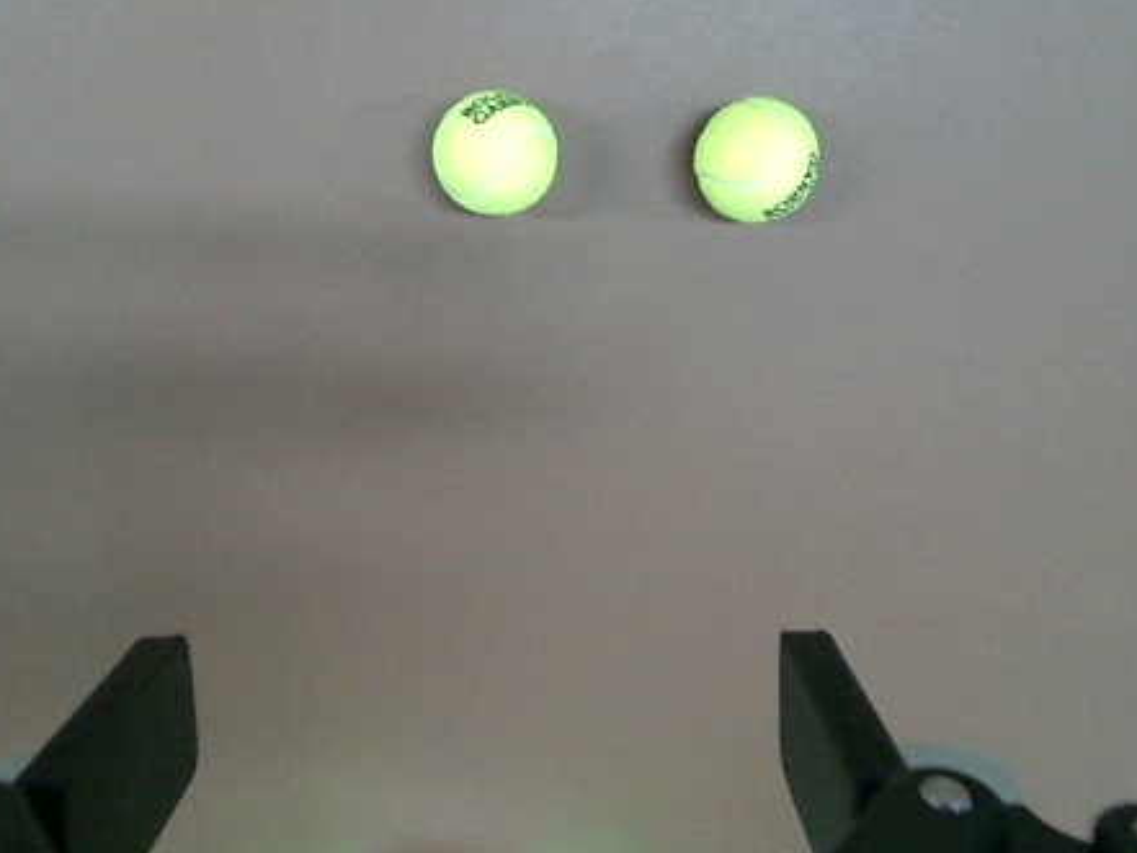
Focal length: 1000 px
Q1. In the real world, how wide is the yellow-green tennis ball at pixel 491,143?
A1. 6.5 centimeters

